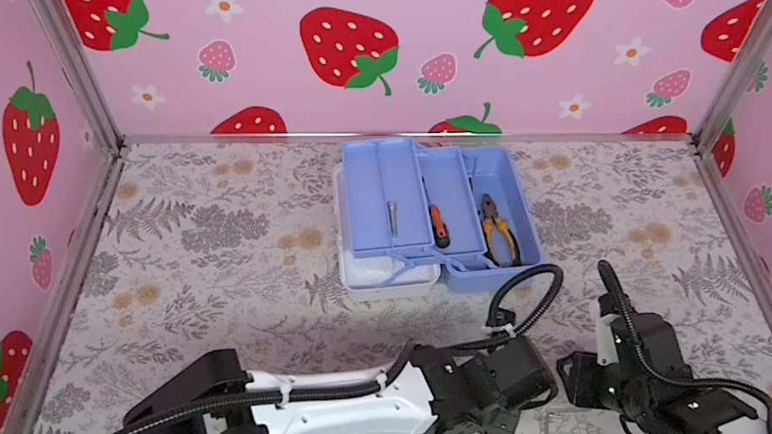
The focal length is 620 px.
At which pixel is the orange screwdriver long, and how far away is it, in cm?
(438, 222), 100.2 cm
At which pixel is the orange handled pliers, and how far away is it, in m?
(493, 221), 1.091 m
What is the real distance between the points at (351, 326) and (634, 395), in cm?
43.0
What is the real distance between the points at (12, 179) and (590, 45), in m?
0.984
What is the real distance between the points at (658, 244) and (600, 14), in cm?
41.1
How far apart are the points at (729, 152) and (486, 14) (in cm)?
56.7
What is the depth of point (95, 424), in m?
0.888
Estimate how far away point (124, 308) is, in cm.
100.8
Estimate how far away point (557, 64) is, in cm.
114.9
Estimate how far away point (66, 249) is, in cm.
112.2
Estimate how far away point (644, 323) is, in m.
0.694
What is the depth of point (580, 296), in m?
1.019
